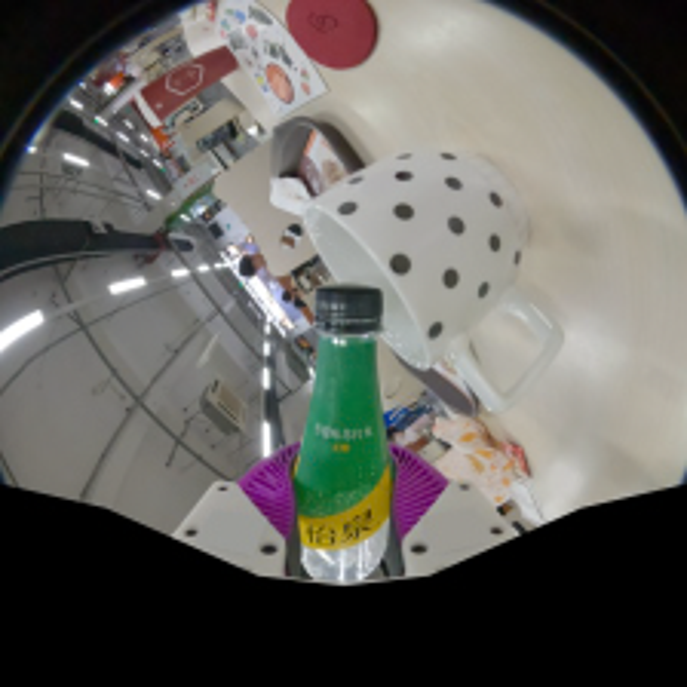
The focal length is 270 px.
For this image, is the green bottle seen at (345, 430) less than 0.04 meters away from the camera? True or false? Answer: False
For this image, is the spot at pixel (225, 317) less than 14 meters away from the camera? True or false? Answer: True
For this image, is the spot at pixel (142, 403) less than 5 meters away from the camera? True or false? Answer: True
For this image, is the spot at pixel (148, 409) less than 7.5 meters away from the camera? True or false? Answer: True
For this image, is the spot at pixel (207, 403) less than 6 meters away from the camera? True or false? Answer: True
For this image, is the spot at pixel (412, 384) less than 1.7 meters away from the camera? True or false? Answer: True
